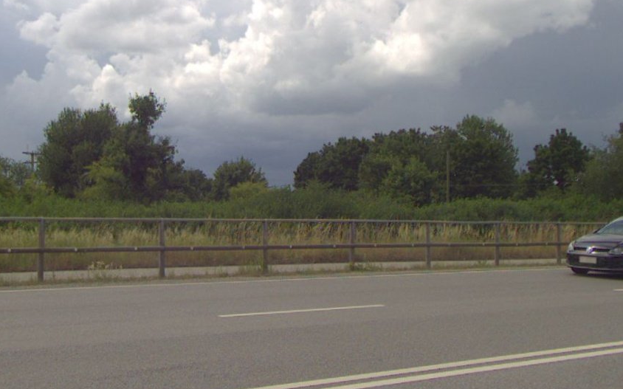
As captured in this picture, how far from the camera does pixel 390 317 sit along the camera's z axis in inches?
383

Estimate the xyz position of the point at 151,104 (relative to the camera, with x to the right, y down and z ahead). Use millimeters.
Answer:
(-9216, -4988, 40970)

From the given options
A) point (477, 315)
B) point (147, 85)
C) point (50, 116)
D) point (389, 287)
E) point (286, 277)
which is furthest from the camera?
point (50, 116)

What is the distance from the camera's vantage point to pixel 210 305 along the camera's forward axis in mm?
10028

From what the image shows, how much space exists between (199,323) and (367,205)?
2257 centimetres

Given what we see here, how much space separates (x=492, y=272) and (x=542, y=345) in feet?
27.8

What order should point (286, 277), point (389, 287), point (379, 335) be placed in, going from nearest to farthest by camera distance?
point (379, 335)
point (389, 287)
point (286, 277)

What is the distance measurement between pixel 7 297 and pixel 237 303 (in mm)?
3323

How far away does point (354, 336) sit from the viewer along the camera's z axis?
8237mm

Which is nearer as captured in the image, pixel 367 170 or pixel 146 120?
pixel 146 120

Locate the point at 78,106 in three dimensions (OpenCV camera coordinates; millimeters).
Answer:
(-19547, -7111, 58895)

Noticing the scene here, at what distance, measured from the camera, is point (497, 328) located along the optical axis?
9.23m

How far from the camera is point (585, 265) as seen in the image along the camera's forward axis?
1944cm

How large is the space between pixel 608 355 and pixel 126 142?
3639 cm

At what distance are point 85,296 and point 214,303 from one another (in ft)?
6.57

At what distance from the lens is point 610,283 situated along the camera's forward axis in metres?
15.3

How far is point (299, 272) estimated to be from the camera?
15085 millimetres

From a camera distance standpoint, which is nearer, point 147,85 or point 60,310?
point 60,310

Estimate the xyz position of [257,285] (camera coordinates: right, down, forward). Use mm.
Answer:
(-977, 1538, 12806)

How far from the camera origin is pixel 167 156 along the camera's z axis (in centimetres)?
4248

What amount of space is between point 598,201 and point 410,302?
91.0 ft

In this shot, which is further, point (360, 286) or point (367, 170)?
point (367, 170)

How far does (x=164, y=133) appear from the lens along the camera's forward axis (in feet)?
134
